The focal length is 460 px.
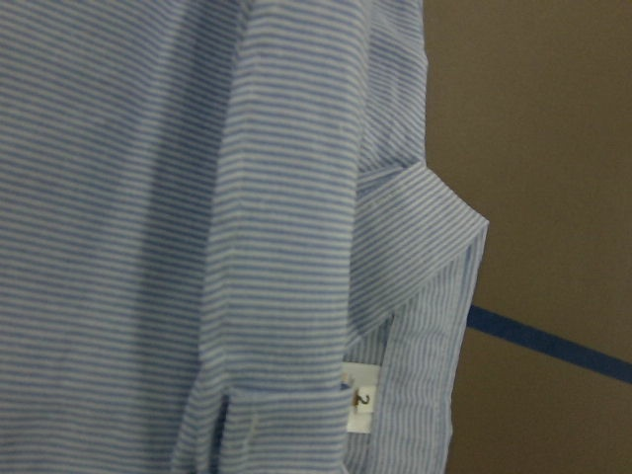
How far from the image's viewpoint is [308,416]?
5.49 inches

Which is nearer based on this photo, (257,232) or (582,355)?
(257,232)

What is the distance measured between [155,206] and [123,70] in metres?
0.045

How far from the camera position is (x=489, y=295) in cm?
20.4

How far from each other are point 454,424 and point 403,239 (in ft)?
0.279

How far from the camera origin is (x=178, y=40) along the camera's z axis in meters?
0.154

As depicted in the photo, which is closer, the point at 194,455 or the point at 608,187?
the point at 194,455

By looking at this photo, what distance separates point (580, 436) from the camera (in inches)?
8.70

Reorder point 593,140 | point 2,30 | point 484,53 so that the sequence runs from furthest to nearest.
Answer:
point 593,140, point 484,53, point 2,30

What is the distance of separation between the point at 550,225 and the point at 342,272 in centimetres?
13.1

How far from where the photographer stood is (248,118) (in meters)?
0.137

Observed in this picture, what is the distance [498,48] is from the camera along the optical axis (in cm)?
21.1

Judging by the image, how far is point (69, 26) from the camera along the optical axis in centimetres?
14.2

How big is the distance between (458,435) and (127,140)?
0.174 meters

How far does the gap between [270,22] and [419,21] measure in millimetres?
83

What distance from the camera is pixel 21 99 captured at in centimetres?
13.6

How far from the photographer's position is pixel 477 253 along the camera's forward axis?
193 millimetres

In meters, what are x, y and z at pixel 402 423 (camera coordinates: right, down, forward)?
(0.033, 0.072, 0.175)

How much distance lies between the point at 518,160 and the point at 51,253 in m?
0.194

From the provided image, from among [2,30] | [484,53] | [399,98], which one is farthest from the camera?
[484,53]

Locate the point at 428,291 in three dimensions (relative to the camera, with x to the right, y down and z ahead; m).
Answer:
(0.044, 0.022, 0.180)

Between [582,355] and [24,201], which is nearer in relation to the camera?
[24,201]

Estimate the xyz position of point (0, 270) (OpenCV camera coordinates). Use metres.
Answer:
(-0.092, 0.010, 0.132)
